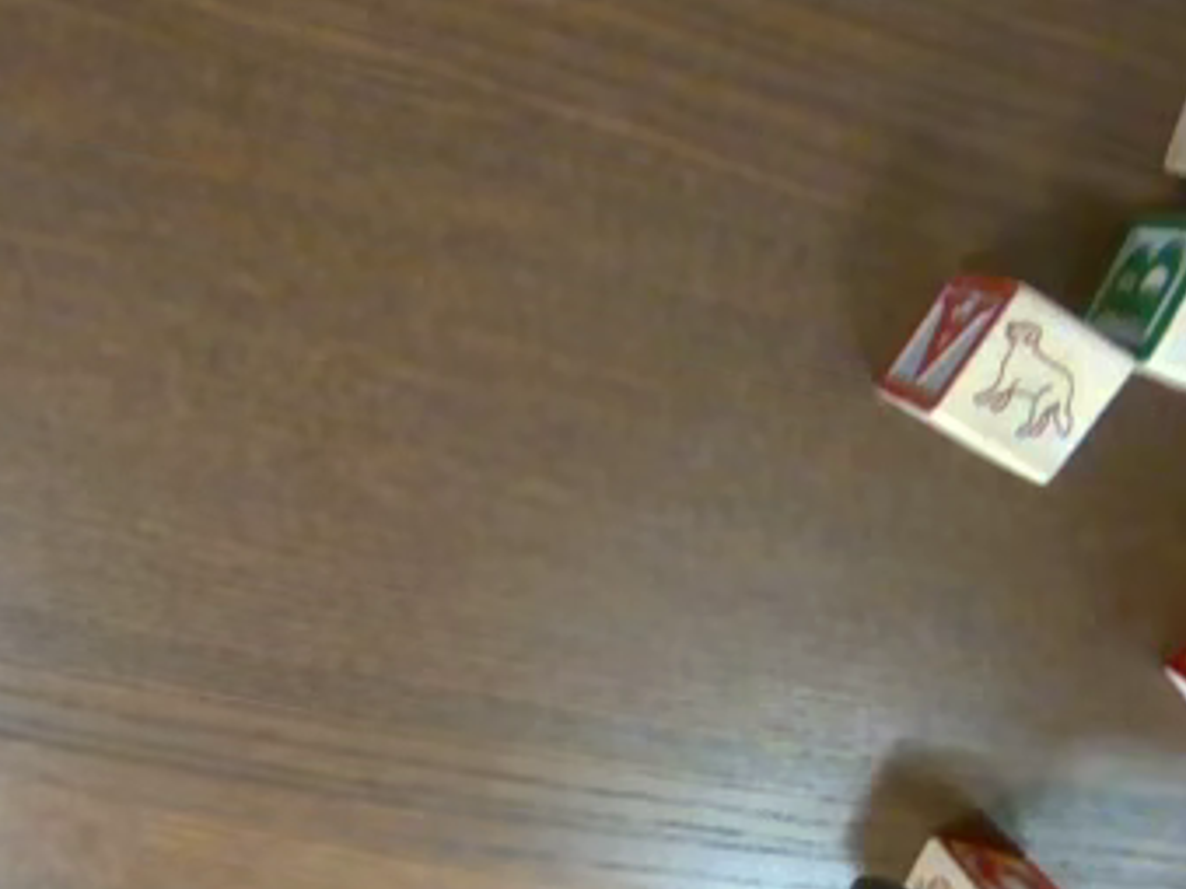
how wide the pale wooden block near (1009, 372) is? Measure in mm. Around 39 mm.
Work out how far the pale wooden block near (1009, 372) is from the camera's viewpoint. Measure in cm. Around 22.1 cm.
